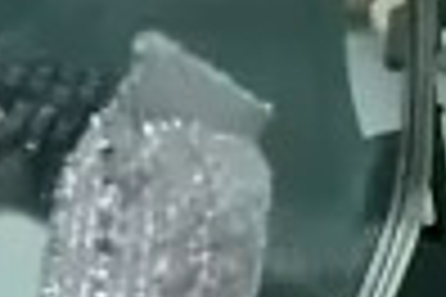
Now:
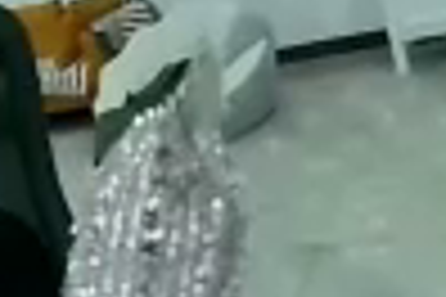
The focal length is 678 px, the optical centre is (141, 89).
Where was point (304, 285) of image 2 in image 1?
out of view
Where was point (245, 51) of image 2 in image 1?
out of view
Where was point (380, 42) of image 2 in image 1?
out of view
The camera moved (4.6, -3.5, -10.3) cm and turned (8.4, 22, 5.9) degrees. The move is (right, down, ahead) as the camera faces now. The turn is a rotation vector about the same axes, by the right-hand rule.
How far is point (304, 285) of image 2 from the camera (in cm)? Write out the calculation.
Same point in image 1: out of view, so can't triangulate
Depth: about 172.4 cm
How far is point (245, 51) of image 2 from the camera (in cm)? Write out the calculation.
Same point in image 1: out of view, so can't triangulate
Depth: about 302.7 cm
